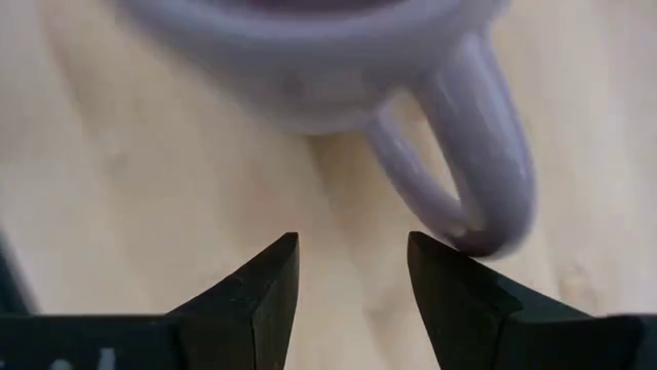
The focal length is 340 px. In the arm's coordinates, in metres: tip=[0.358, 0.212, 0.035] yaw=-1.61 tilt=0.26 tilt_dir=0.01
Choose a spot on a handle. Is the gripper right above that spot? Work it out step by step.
Handle: at (500, 159)
Spot straight below the gripper: (350, 218)
Gap right in the image ≈ 0.030 m
Gap up in the image ≈ 0.028 m
Image right, in the arm's axes = (cos(yaw), sin(yaw)) = (cos(-1.61), sin(-1.61)) = (-0.039, -0.999)
Image up, in the arm's axes = (-sin(yaw), cos(yaw)) = (0.999, -0.039)
Move = gap right · image right + gap up · image up = 0.030 · (-0.039, -0.999) + 0.028 · (0.999, -0.039) = (0.027, -0.031) m
New position = tip + move = (0.358, 0.212) + (0.027, -0.031) = (0.385, 0.181) m
Distance to move = √(0.027² + (-0.031)²) = 0.041 m
Lined up (within 0.02 m)? 0.041 ≥ 0.02, so no
